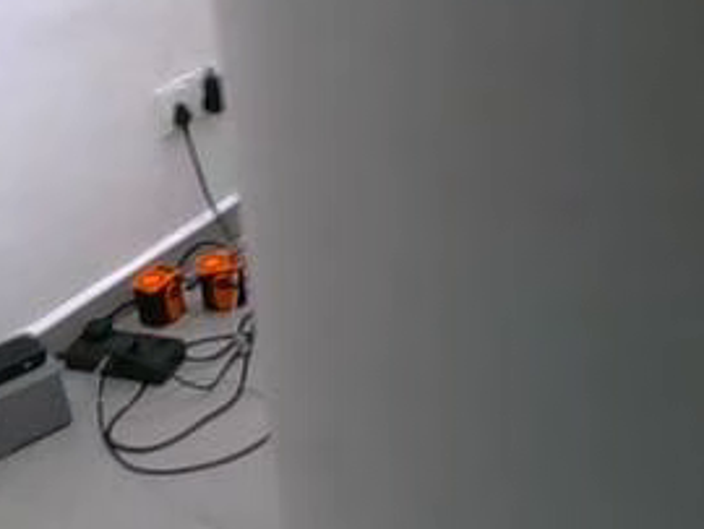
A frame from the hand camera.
The segment joining the surface at (569,152) and the surface at (645,66) has a length of 0.8 cm.
The surface at (525,3) appears at a camera distance of 8.4 cm.
From the look of it, the surface at (611,35) is 8.3 cm from the camera.
The camera sees the surface at (569,152) at a depth of 8.7 cm.
From the look of it, the surface at (564,126) is 8.6 cm from the camera.
